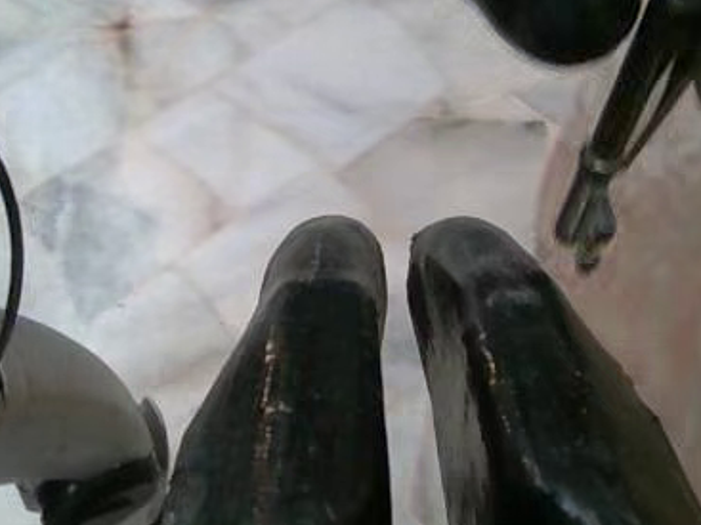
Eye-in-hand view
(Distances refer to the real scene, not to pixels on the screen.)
**Question:** For the log: distance between the spot at (x=31, y=361) and the spot at (x=134, y=405)?
**Answer:** 4.9in

**Question:** What is the distance between the camera and the spot at (x=209, y=415)?
**Answer:** 2.7in

**Question:** Report the depth value at the spot at (x=134, y=405).
**Answer:** 19.1in

